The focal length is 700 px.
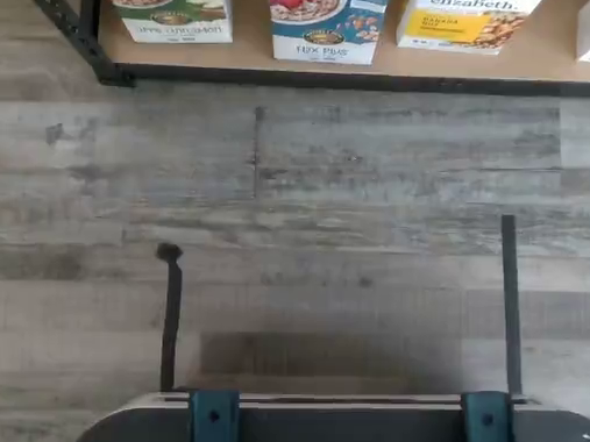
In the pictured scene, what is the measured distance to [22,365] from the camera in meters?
0.950

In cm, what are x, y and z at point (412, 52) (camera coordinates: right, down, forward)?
(15.2, -21.7, 91.0)

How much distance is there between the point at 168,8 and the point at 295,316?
423 millimetres

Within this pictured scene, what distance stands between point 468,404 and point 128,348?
0.516 m

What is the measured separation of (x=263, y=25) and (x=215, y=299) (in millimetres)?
369

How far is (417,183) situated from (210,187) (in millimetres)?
287

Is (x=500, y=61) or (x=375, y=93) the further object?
(x=375, y=93)

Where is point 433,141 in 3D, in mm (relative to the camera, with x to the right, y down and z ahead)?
(192, -111, 973)

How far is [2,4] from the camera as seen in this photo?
100.7 centimetres

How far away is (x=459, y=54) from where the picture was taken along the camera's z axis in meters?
0.907

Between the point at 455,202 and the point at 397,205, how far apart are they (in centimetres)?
8.0

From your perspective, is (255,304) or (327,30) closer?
(327,30)

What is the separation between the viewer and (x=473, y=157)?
970mm

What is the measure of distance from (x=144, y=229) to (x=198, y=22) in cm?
29.2

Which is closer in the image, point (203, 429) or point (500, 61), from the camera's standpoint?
point (203, 429)

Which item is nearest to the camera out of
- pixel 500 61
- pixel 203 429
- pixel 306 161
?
pixel 203 429

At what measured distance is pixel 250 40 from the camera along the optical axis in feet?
2.993

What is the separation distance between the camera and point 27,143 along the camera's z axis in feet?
3.227

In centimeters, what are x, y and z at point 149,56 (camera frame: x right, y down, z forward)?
(-18.7, -21.2, 91.1)

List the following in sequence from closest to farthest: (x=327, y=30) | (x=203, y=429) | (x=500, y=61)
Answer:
(x=203, y=429), (x=327, y=30), (x=500, y=61)

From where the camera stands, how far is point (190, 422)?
1.958ft

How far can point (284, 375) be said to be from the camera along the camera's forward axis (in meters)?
0.942

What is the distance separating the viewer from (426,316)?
3.105ft
